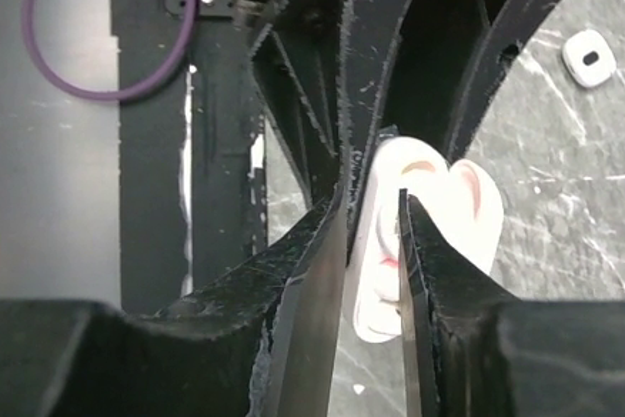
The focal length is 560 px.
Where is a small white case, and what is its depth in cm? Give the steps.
Location: (588, 57)
Endpoints: (575, 34), (603, 83)
Apparent span = √((603 - 575)² + (83 - 34)²) = 56 px
True span ≈ 5.5 cm
Distance = focal length × true span / apparent span = 560 × 5.5 / 56 = 55.0 cm
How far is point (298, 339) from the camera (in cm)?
8.2
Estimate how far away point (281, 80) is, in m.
0.20
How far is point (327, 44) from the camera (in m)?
0.18
